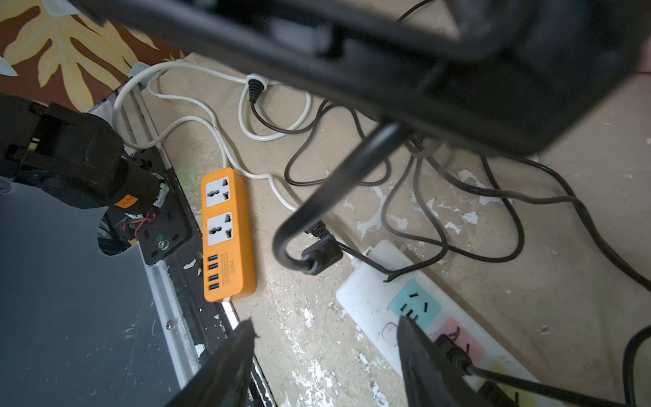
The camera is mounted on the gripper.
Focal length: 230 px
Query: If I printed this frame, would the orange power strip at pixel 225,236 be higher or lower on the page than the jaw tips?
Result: Higher
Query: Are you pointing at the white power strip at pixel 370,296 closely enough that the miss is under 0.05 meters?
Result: No
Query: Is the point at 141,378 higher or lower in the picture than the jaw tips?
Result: Lower
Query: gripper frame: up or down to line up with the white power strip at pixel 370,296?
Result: Down
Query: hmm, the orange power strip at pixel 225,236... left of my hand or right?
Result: left
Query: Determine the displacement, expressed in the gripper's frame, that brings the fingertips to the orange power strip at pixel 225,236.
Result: Left by 0.122 meters, down by 0.071 meters, forward by 0.170 meters
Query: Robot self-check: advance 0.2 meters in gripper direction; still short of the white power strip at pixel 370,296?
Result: No
